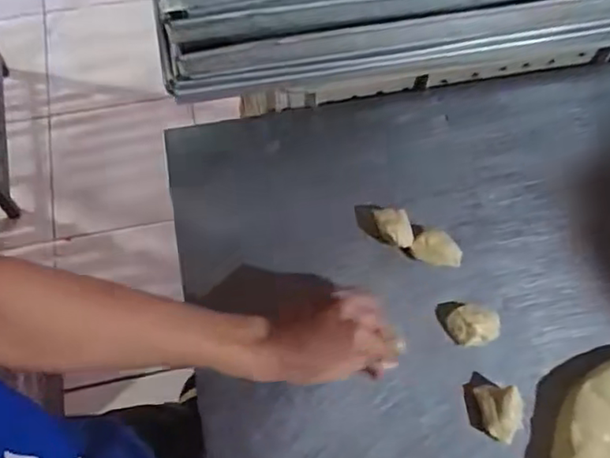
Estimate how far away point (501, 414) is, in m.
0.536
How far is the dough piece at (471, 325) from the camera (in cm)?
58.6
